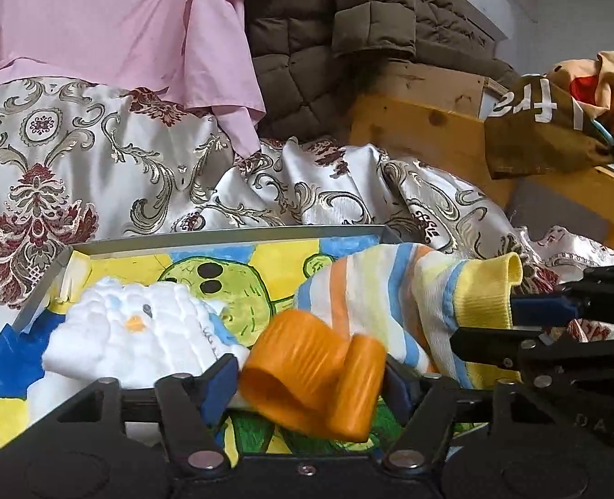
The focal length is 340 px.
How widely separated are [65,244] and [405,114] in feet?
1.631

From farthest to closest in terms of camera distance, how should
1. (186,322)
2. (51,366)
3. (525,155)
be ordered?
1. (525,155)
2. (186,322)
3. (51,366)

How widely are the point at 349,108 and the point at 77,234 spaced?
0.472 m

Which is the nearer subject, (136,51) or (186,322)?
(186,322)

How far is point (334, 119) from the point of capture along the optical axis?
57.5cm

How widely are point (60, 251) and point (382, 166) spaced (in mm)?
382

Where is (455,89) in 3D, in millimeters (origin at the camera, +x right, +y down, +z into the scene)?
(223, -247, 445)

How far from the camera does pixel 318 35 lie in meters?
0.539

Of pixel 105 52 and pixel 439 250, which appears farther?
pixel 105 52

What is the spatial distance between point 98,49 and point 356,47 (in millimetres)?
568

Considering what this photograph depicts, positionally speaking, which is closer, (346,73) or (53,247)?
(53,247)

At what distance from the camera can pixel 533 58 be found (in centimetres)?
194.8

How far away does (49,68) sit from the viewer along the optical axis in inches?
15.84

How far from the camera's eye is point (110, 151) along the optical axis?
13.73 inches

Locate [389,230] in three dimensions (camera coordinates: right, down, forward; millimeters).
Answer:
(86, -20, 352)

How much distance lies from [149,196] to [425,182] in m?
0.318

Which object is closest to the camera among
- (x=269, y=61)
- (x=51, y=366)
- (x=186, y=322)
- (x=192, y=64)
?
(x=51, y=366)

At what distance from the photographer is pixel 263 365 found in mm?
132

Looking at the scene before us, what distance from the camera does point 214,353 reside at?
17.2 centimetres

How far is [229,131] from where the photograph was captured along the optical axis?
1.717 ft

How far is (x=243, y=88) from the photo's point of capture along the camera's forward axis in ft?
1.720

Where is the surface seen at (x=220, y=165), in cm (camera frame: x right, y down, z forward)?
(-12.2, -12.1, 46.5)

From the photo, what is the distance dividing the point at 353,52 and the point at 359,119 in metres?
0.131
